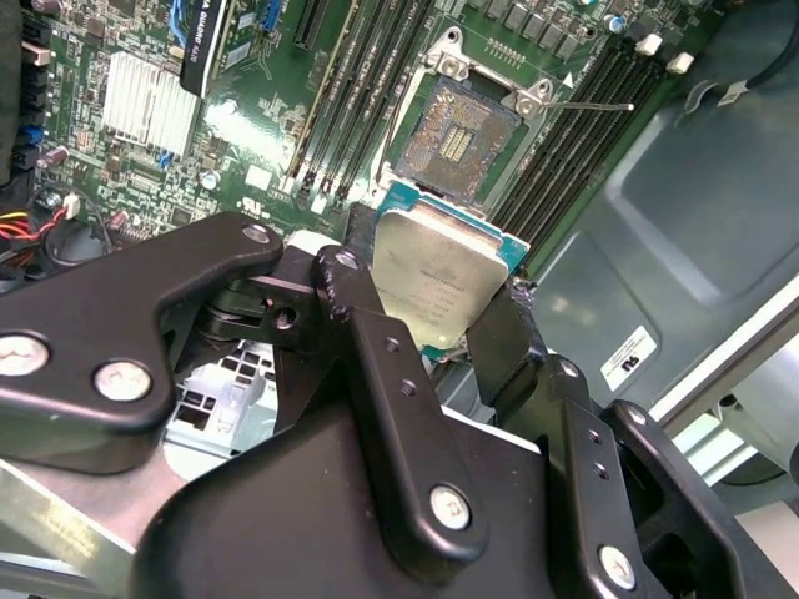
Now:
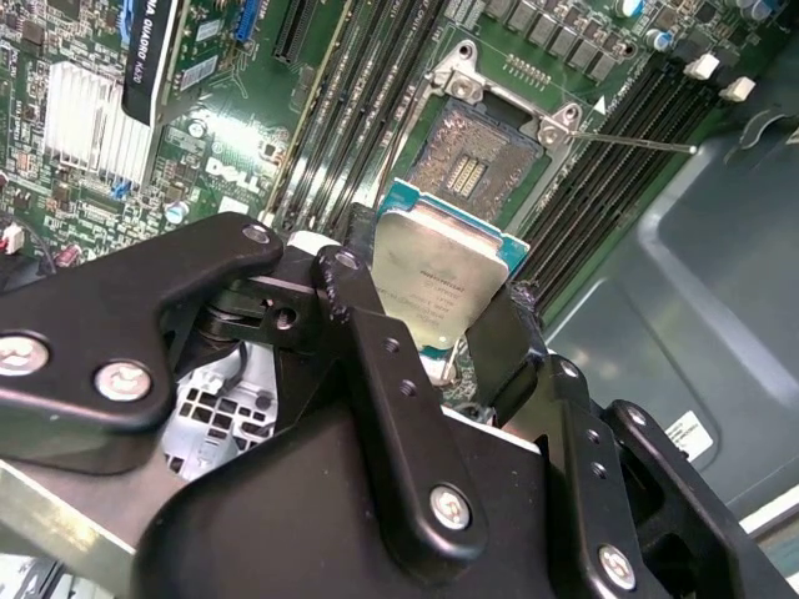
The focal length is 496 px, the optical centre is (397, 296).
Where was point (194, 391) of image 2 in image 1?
hidden
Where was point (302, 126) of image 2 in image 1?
[319, 101]
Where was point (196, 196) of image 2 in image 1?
[227, 166]
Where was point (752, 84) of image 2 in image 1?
[691, 58]
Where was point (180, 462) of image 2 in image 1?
[211, 403]
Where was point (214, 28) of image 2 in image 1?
[249, 19]
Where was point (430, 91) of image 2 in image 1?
[424, 71]
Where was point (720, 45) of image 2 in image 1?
[666, 27]
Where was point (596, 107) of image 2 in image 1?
[564, 82]
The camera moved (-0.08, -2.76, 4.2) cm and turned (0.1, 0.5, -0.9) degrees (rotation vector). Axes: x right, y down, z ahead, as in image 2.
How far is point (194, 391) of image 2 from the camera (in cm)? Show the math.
Same point in image 1: hidden, so can't triangulate
Depth ≈ 32.3 cm
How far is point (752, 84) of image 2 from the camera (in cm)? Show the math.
Same point in image 1: (691, 58)
Lens distortion: small
Corrected for the turn = (691, 58) rotated by (-0.1, -0.5, 0.9) degrees = (689, 65)
Parallax in x = 689 − 752 = -63 px
Pixels from centre = 689 − 397 = 292 px
Depth = (focal length × move right − pixels from centre × move ahead) / parallax = (496 × (-0.08) − 292 × 4.2) / (-63) = (-39.68 − 1226.4) / (-63) = -1266.08 / (-63) = 20.1 cm
